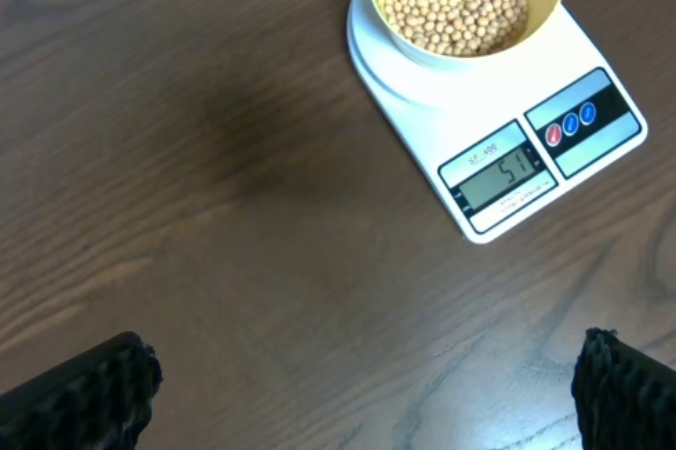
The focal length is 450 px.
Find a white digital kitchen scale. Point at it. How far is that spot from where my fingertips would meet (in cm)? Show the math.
Where the fingertips would meet: at (364, 363), depth ≈ 9.5 cm
White digital kitchen scale: at (513, 129), depth ≈ 31.2 cm
Ahead = object depth - fingertip depth = 31.2 - 9.5 = 21.7 cm
Right of the fingertips ≈ 10.2 cm
Down from the fingertips ≈ -8.7 cm
Total distance = √(ahead² + right² + down²) = √(21.7² + 10.2² + (-8.7)²) = 25.5 cm
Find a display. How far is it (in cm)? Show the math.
Position in the image: (511, 169)
Edges: (466, 198), (528, 158)
Size in the image = √((528 - 466)² + (198 - 158)²) = 74 px
Physical size ≈ 5.2 cm
Depth = focal length × physical size / size in the image = 450 × 5.2 / 74 = 31.6 cm
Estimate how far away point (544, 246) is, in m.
0.318
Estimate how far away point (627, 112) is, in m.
0.315
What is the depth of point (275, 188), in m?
0.335
